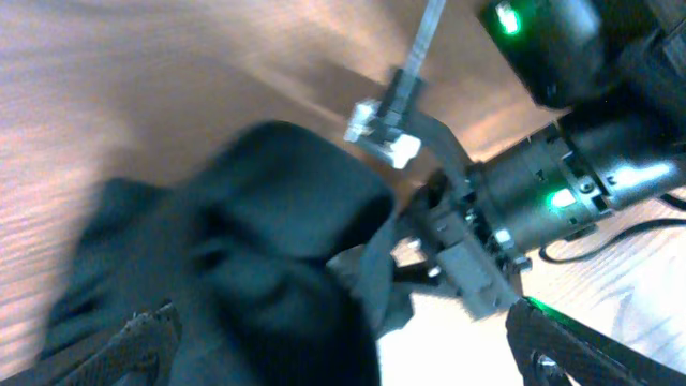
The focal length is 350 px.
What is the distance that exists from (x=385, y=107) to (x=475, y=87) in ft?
0.545

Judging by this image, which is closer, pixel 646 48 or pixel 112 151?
pixel 646 48

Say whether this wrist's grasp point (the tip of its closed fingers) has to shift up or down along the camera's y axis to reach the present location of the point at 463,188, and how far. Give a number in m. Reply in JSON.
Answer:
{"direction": "up", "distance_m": 0.037}

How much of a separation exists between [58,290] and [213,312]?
97mm

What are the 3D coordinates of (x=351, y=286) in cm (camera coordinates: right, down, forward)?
(0.4, 6.8, 25.5)

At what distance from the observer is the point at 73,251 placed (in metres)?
0.219

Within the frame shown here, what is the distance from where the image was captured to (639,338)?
0.357 metres

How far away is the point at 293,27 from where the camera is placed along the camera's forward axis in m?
0.274

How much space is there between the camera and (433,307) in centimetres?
29.1

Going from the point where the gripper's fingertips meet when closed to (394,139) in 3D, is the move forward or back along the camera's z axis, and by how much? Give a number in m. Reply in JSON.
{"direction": "forward", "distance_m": 0.103}

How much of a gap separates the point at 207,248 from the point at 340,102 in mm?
149

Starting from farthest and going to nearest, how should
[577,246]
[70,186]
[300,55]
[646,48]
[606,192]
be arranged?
1. [577,246]
2. [300,55]
3. [70,186]
4. [606,192]
5. [646,48]

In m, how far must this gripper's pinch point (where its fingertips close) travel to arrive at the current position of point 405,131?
0.126

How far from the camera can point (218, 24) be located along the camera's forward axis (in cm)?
25.7

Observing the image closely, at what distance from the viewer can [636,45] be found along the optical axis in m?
0.131

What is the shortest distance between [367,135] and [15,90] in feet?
0.733

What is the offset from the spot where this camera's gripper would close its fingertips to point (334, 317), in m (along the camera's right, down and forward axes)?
(-0.007, 0.056, 0.154)

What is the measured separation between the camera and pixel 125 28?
0.239 metres

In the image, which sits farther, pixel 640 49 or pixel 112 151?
pixel 112 151

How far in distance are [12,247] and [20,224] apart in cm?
1.4

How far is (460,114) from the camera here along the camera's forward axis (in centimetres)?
31.3

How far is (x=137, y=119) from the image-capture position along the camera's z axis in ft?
0.776

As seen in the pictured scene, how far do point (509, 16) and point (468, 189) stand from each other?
0.281 feet

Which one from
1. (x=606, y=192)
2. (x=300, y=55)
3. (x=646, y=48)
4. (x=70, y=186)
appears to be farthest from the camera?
(x=300, y=55)

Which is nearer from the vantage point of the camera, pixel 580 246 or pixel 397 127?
pixel 397 127

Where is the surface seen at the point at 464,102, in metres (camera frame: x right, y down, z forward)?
(0.108, -0.082, 0.315)

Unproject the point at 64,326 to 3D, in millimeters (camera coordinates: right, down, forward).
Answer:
(-170, 81, 208)
